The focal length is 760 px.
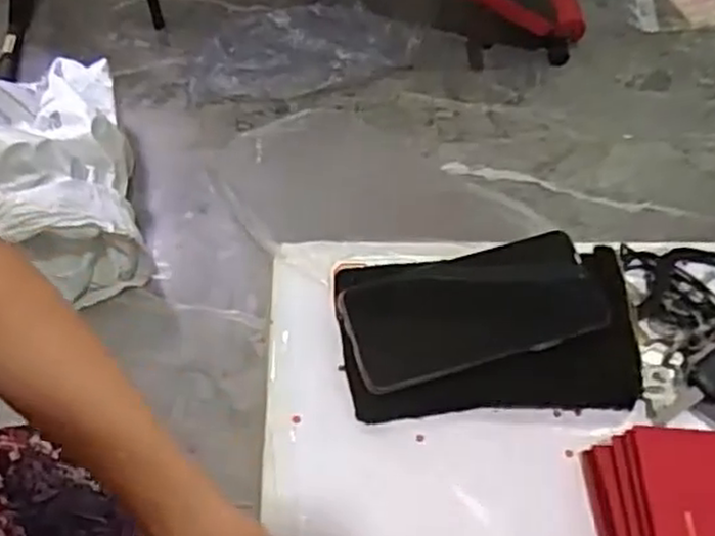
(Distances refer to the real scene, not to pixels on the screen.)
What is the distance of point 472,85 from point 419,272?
4.147 ft

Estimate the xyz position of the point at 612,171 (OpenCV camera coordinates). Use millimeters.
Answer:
(536, -205, 1672)

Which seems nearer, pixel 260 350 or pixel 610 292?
pixel 610 292

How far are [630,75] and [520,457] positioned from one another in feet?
4.83

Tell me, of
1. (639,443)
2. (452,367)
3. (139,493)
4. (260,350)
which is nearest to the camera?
(139,493)

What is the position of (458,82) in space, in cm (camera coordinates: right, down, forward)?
(22.1, -41.3, 171.5)

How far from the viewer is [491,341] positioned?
1.686ft

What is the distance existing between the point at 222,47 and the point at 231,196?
47.1 cm

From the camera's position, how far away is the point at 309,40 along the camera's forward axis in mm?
1772

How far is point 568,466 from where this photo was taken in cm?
49.5

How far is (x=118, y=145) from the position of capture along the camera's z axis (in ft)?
4.88

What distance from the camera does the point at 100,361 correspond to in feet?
1.27

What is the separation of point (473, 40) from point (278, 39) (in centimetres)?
45.1

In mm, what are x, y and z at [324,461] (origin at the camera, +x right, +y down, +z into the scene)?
(-22, 125, 488)

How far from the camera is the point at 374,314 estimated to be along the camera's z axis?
1.708ft

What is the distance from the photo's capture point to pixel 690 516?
42.8 centimetres

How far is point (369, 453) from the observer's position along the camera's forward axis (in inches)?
19.44

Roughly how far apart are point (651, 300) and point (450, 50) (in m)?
1.31

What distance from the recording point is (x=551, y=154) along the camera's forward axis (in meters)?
1.68

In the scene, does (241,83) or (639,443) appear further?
(241,83)

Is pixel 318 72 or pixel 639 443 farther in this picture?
pixel 318 72

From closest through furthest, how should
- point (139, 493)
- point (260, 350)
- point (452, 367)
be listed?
point (139, 493) < point (452, 367) < point (260, 350)

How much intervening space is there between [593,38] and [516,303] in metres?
1.47
